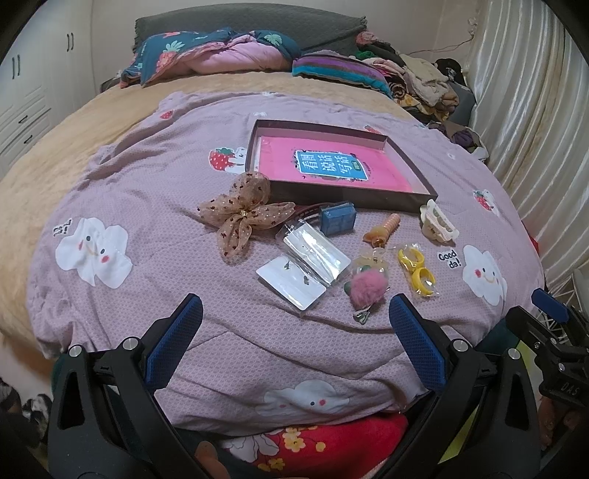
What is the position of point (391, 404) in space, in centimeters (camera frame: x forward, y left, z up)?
(22.6, -13.4, -23.3)

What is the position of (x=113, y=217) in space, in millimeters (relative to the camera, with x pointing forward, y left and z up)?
(249, 261, 25)

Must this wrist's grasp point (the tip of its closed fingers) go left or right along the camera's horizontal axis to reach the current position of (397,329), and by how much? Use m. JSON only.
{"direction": "right", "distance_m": 0.052}

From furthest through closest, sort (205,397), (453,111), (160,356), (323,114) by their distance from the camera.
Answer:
(453,111), (323,114), (205,397), (160,356)

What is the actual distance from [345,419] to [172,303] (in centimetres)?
28.3

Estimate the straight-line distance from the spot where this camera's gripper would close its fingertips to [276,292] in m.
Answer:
0.09

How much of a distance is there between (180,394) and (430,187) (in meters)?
0.45

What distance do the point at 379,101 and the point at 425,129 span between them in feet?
1.17

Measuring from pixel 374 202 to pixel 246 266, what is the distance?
0.20 m

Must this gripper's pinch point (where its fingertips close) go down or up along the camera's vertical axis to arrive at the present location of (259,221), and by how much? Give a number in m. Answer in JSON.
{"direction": "up", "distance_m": 0.049}

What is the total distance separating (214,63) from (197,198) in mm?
1170

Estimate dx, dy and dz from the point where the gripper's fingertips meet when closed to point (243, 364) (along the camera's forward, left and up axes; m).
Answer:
(0.047, 0.046, -0.082)

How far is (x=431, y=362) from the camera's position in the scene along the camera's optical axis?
0.206 feet

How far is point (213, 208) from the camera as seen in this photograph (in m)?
0.25

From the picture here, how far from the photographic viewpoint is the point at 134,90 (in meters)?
0.83

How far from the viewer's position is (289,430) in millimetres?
224

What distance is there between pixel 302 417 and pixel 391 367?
11.9 cm

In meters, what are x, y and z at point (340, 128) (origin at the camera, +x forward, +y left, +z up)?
(0.451, -0.101, 0.232)

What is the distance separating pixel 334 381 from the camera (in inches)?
7.70

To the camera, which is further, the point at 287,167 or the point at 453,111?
the point at 453,111

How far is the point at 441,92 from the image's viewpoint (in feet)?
4.22

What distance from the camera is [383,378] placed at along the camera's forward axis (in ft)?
0.66

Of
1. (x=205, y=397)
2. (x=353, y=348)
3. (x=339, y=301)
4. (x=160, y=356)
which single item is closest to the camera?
(x=160, y=356)

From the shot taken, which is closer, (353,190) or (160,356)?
(160,356)

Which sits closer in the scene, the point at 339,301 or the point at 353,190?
the point at 339,301

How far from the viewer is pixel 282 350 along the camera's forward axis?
0.19 metres

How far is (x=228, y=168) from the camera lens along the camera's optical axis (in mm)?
352
